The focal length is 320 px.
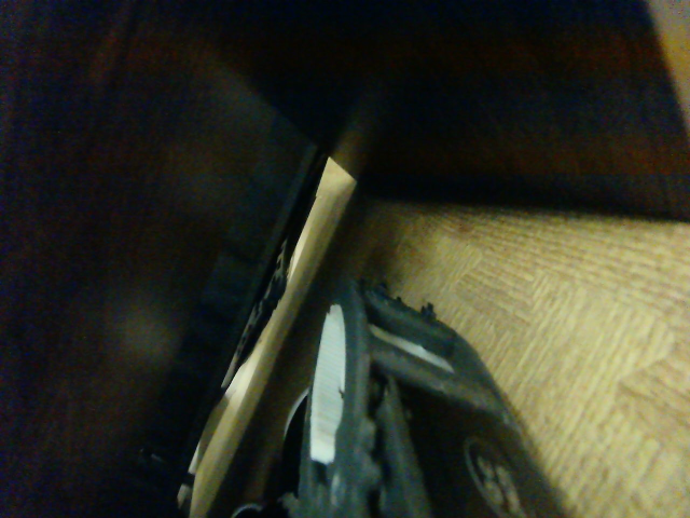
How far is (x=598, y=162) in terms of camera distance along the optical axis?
6.9 cm

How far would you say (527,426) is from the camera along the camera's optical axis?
0.244 ft

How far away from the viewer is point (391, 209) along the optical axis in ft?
0.630

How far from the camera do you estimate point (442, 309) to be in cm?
11.6

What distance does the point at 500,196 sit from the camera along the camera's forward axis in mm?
113

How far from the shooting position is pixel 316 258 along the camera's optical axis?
0.309 metres

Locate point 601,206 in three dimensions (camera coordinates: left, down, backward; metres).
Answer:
(-0.068, -0.005, -0.081)

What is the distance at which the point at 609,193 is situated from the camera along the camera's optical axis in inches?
2.95

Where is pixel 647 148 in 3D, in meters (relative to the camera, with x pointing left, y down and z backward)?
(-0.058, -0.014, -0.058)

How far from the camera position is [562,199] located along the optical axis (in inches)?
3.52

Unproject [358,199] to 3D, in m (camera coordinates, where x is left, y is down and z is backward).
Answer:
(-0.027, -0.022, -0.263)

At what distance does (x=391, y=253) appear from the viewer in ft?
0.557
